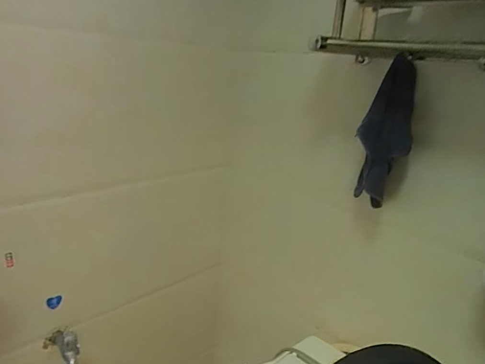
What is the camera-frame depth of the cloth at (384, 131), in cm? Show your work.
Opposite edges: (416, 75), (353, 195)
Actual size parallel to the image plane ≈ 21.9 cm
Size in pixels = √((416 - 353)² + (195 - 75)²) = 136 px
Focal length ≈ 360 px
Distance = focal length × actual size / size in pixels = 360 × 21.9 / 136 = 58.0 cm
